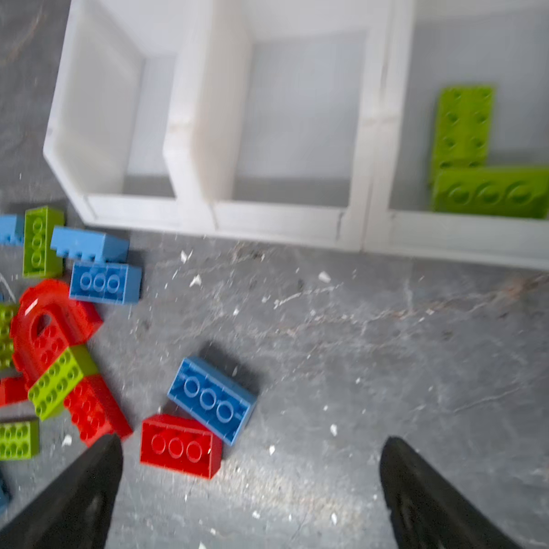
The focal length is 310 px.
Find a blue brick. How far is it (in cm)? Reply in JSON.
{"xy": [205, 391], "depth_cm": 23.9}
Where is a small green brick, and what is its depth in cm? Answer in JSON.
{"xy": [43, 266], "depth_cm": 31.1}
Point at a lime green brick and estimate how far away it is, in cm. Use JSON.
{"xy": [13, 439], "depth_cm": 31.0}
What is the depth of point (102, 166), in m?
0.27
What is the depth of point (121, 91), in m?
0.28
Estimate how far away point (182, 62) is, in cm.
20.1
